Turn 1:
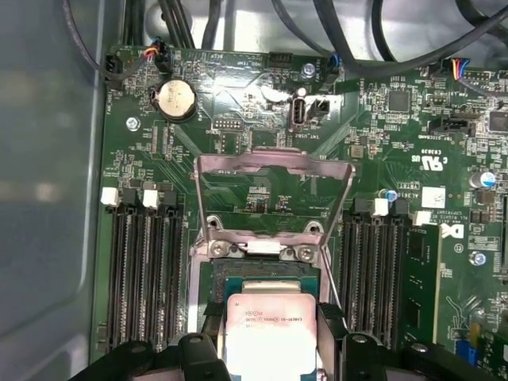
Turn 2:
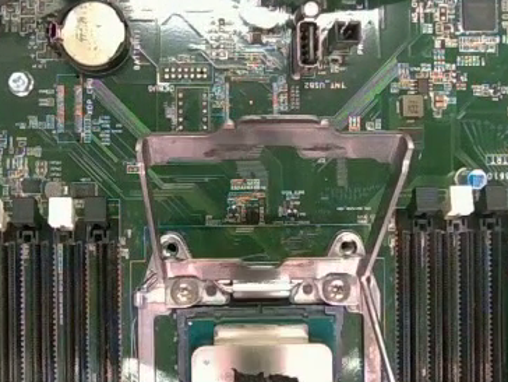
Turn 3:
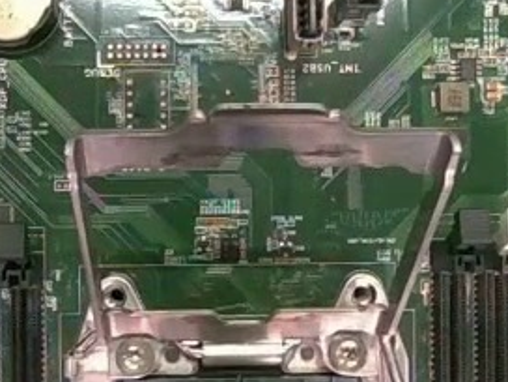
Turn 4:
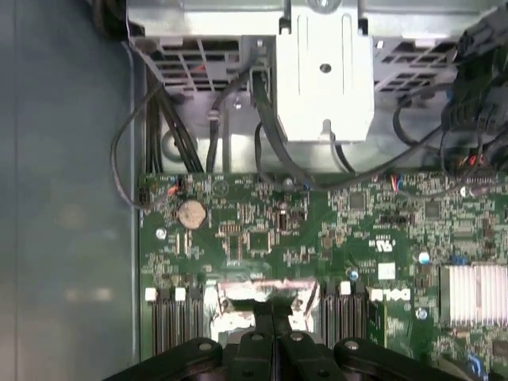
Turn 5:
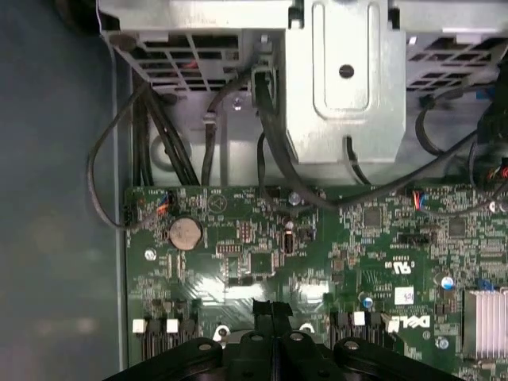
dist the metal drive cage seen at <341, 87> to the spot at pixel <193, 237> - 13 cm.
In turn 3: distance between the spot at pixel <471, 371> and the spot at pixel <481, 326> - 1 cm.
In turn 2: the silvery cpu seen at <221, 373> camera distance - 17 cm.
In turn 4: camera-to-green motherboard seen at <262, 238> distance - 24 cm.
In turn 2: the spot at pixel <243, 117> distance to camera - 18 cm.
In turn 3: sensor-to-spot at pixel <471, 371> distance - 17 cm.
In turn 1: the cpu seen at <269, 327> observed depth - 15 cm.
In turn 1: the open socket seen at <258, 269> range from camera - 16 cm.
